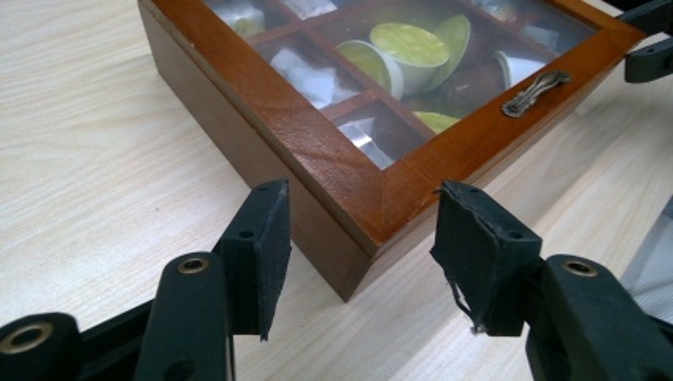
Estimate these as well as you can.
1. Give me the depth of the spot at pixel (413, 267).
A. 7.0 inches
B. 1.6 inches
C. 3.3 inches
D. 14.7 inches
A. 7.0 inches
2. Give me the depth of the spot at pixel (162, 172).
A. 7.3 inches
B. 21.0 inches
C. 10.4 inches
D. 14.8 inches
A. 7.3 inches
3. Give me the depth of the spot at pixel (311, 69).
A. 6.8 inches
B. 4.2 inches
C. 1.6 inches
D. 2.6 inches
A. 6.8 inches
4. Give me the depth of the spot at pixel (589, 113).
A. 5.3 inches
B. 11.1 inches
C. 2.5 inches
B. 11.1 inches
5. Give me the depth of the spot at pixel (53, 80).
A. 4.5 inches
B. 8.3 inches
C. 15.2 inches
B. 8.3 inches
6. Give me the depth of the spot at pixel (407, 164).
A. 2.6 inches
B. 1.3 inches
C. 5.4 inches
D. 0.6 inches
C. 5.4 inches
7. What distance separates the spot at pixel (89, 254) from the camera?
A. 9.5 inches
B. 14.6 inches
C. 6.1 inches
C. 6.1 inches
8. Distance of the spot at pixel (89, 254) relative to the spot at pixel (53, 80)?
A. 5.1 inches
B. 8.3 inches
A. 5.1 inches
